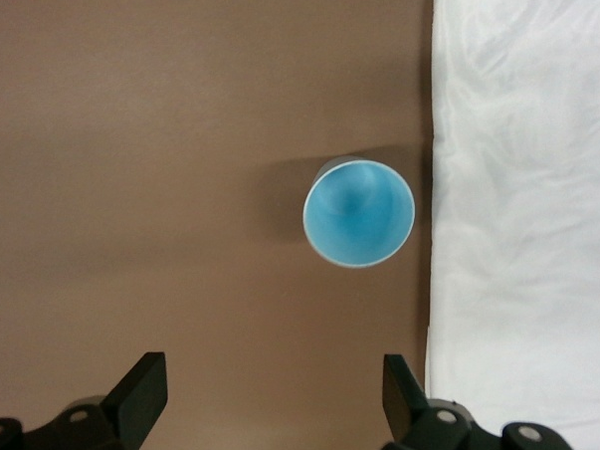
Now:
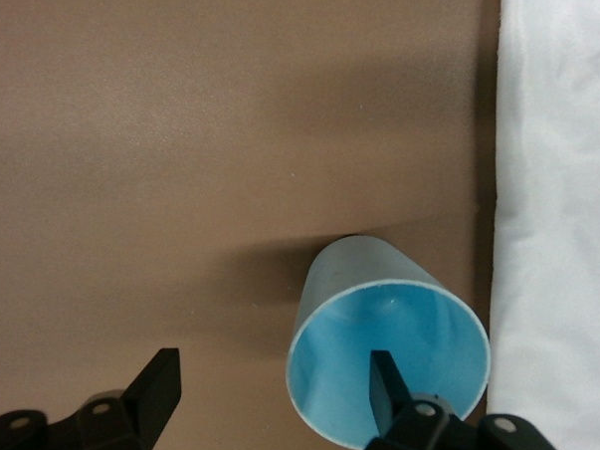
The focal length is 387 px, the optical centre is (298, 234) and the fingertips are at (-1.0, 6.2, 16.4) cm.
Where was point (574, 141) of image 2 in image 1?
[479, 94]
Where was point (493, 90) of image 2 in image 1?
[429, 61]
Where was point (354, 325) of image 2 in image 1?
[344, 217]
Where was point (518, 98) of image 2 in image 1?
[444, 66]
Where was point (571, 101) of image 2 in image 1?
[475, 69]
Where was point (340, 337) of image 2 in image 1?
[335, 226]
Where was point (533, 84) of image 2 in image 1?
[453, 57]
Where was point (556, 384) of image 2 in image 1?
[475, 257]
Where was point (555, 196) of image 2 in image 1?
[468, 129]
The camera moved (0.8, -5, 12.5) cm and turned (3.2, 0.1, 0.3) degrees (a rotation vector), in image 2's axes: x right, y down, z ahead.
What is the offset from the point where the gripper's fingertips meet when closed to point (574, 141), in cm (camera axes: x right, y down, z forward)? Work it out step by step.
In image 1: (479, 94)
Lens distortion: small
Corrected for the turn = (479, 94) rotated by (-3.2, -0.1, -0.3) degrees = (474, 117)
Shift in x = 474 - 574 = -100 px
Pixels from centre = 474 - 298 = 176 px
Depth = (focal length × move right - pixels from centre × move ahead) / shift = (387 × 0.8 - 176 × 12.5) / (-100) = (309.6 - 2200) / (-100) = -1890.4 / (-100) = 18.9 cm
Right of the camera = (x - centre x) × depth / focal length = (574 - 298) × 18.9 / 387 = 13.5 cm
Down from the camera = (y - centre y) × depth / focal length = (141 - 234) × 18.9 / 387 = -4.5 cm
Offset = (right, down, depth) - fingertips = (13.5, -4.5, 18.9) - (-1.0, 6.2, 16.4) = (14.5, -10.7, 2.5) cm
Is that point where the fingertips would close? no
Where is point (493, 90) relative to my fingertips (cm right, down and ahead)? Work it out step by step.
In image 1: (429, 61)
Lens distortion: small
Corrected for the turn = (429, 61) rotated by (-3.2, -0.1, -0.3) degrees = (424, 86)
Shift in x = 424 - 493 = -69 px
Pixels from centre = 424 - 298 = 126 px
Depth = (focal length × move right - pixels from centre × move ahead) / shift = (387 × 0.8 - 126 × 12.5) / (-69) = (309.6 - 1575) / (-69) = -1265.4 / (-69) = 18.3 cm
Right of the camera = (x - centre x) × depth / focal length = (493 - 298) × 18.3 / 387 = 9.2 cm
Down from the camera = (y - centre y) × depth / focal length = (90 - 234) × 18.3 / 387 = -6.8 cm
Offset = (right, down, depth) - fingertips = (9.2, -6.8, 18.3) - (-1.0, 6.2, 16.4) = (10.2, -13.0, 1.9) cm
Is that point where the fingertips would close? no
